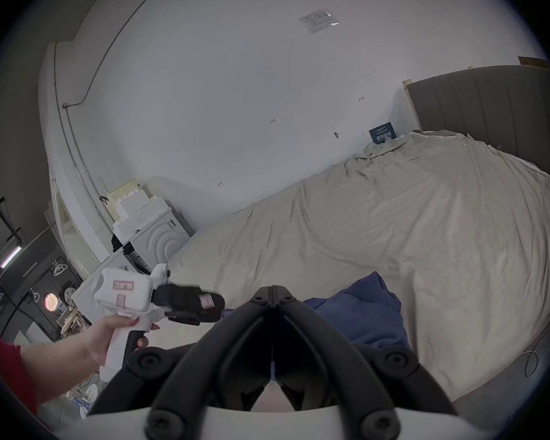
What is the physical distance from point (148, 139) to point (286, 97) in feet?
4.47

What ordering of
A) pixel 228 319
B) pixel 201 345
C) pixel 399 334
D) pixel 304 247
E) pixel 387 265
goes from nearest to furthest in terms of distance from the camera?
pixel 201 345 < pixel 228 319 < pixel 399 334 < pixel 387 265 < pixel 304 247

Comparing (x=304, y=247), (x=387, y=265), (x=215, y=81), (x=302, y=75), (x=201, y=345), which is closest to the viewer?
(x=201, y=345)

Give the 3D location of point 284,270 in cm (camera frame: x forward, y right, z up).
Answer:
(49.6, 2.8, -14.3)

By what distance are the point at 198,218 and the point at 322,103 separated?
1.49 m

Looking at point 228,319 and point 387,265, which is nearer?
point 228,319

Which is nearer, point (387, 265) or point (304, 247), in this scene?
point (387, 265)

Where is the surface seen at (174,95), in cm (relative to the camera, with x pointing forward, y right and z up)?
(109.6, -83.6, 103.6)

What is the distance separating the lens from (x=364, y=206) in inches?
21.24

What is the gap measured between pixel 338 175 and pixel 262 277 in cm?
67.3

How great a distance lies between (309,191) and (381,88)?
2.890 feet

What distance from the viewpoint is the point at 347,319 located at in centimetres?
24.7

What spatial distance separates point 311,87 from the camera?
935mm

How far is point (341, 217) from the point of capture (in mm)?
564

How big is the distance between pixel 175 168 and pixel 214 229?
29.22 inches

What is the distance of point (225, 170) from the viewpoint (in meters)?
1.36

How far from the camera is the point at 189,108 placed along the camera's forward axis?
45.01 inches

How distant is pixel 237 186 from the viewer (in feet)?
4.64

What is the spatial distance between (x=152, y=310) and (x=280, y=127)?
3.978 feet

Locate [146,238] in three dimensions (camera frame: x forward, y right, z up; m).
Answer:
(1.226, -1.059, -0.165)

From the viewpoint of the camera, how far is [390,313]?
0.21 metres

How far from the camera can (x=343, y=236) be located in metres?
0.49
